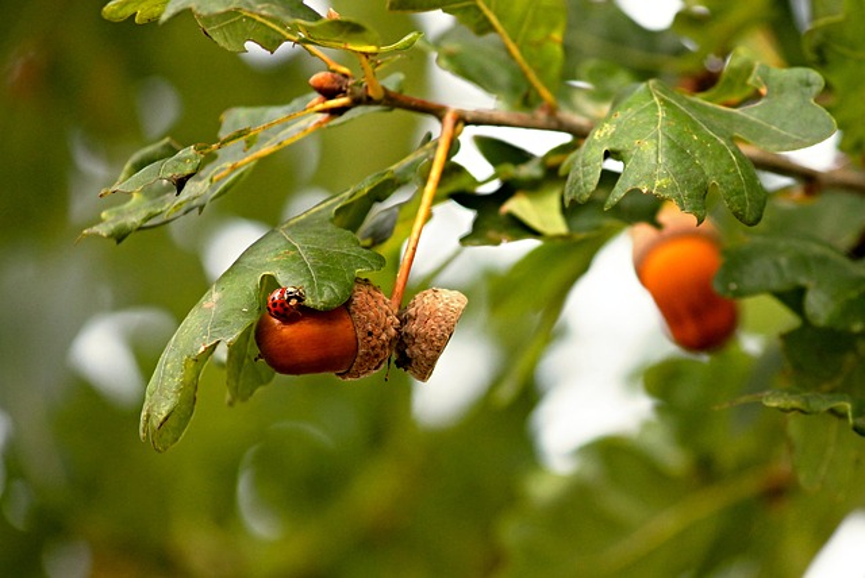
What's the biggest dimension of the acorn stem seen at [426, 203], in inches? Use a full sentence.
From one end to the other, the acorn stem seen at [426, 203] is roughly 1.4 inches.
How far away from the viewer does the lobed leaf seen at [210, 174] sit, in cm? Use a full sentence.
In camera coordinates, the lobed leaf seen at [210, 174] has a depth of 29.6 centimetres.
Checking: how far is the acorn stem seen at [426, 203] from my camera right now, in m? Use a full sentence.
Along the camera's viewing axis, the acorn stem seen at [426, 203] is 0.292 metres out.
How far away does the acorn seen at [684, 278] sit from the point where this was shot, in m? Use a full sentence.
The acorn seen at [684, 278] lies at roughly 0.374 metres from the camera.
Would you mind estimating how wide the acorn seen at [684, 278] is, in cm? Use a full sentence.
A gripper closing on the acorn seen at [684, 278] needs an opening of about 1.6 centimetres.
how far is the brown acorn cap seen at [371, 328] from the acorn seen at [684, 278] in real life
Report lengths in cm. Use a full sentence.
The actual distance between the acorn seen at [684, 278] and the brown acorn cap seen at [371, 328] is close to 11.3 centimetres.
